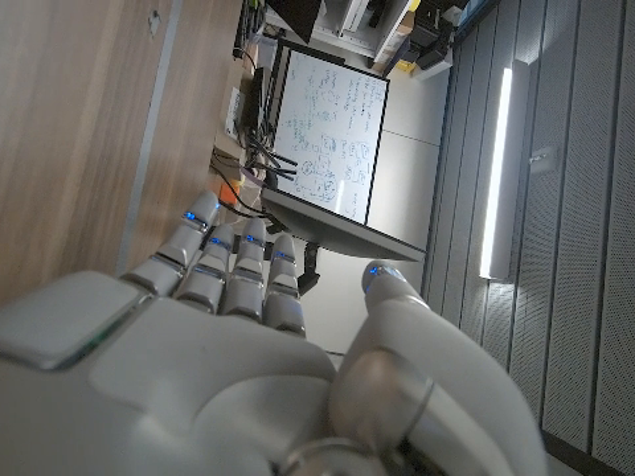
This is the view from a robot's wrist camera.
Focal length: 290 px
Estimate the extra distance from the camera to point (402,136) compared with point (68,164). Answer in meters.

2.37

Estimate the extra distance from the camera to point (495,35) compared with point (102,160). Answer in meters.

2.01

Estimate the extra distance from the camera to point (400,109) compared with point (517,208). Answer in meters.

0.77

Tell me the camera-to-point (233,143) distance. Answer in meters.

0.65

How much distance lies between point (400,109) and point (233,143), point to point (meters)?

2.22

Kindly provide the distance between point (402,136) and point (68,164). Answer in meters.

2.62

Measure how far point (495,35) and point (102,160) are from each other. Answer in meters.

2.76

